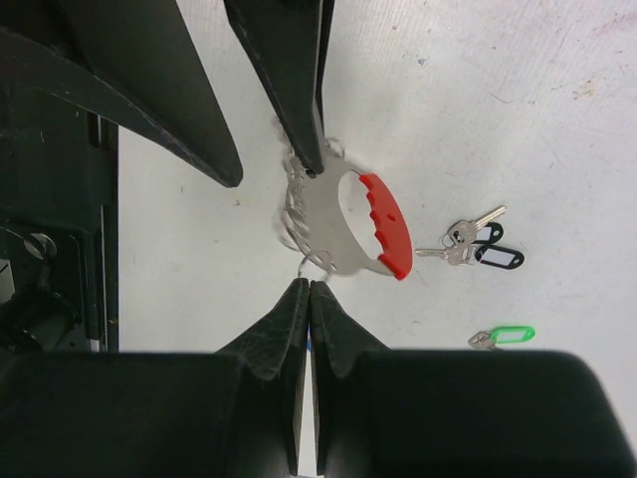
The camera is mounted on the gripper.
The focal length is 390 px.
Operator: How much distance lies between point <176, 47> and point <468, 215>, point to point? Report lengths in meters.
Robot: 0.298 m
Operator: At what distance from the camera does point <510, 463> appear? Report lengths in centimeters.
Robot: 2.8 cm
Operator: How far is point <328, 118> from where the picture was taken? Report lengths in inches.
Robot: 12.3 in
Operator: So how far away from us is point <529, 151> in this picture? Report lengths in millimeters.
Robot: 322 mm
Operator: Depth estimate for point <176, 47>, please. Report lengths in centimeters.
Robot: 11.8 cm
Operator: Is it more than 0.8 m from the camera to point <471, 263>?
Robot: no
